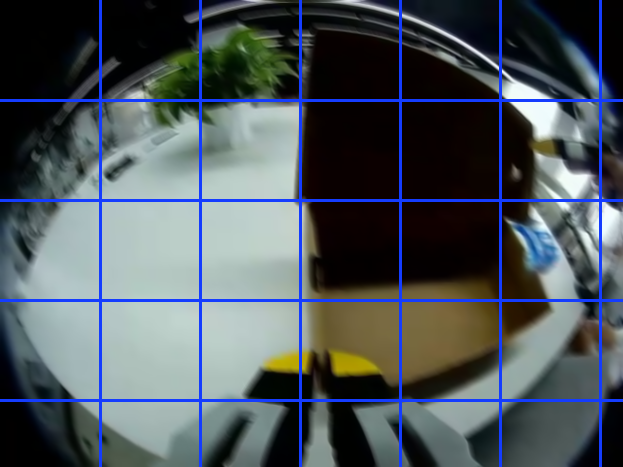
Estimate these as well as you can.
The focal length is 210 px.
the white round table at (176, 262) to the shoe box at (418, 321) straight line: 0.313 m
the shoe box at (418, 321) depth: 0.191 m
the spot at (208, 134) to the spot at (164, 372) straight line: 0.526 m
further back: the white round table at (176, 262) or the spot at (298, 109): The spot at (298, 109)
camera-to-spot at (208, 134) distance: 0.406 m
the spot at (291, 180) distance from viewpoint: 0.360 m
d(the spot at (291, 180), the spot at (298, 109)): 0.637 m
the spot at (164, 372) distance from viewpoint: 0.148 m
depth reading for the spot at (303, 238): 0.275 m
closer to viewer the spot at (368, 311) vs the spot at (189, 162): The spot at (368, 311)
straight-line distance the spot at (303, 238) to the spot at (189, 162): 0.404 m
